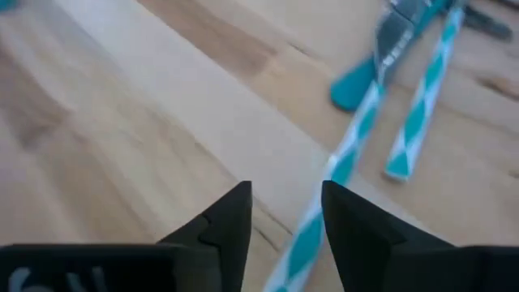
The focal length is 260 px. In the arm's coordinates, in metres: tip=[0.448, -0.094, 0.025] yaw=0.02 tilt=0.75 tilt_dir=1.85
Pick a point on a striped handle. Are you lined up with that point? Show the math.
Striped handle: at (340, 169)
Where the gripper would land, going straight down: (296, 201)
Gap right in the image ≈ 0.023 m
Gap up in the image ≈ 0.014 m
Image right, in the arm's axes = (cos(yaw), sin(yaw)) = (cos(0.02), sin(0.02)) = (1.000, 0.020)
Image up, in the arm's axes = (-sin(yaw), cos(yaw)) = (-0.020, 1.000)
Move = gap right · image right + gap up · image up = 0.023 · (1.000, 0.020) + 0.014 · (-0.020, 1.000) = (0.023, 0.014) m
Goal = tip + move = (0.448, -0.094) + (0.023, 0.014) = (0.471, -0.080) m
Distance to move = √(0.023² + 0.014²) = 0.027 m
Lined up (within 0.02 m)? 0.027 ≥ 0.02, so no
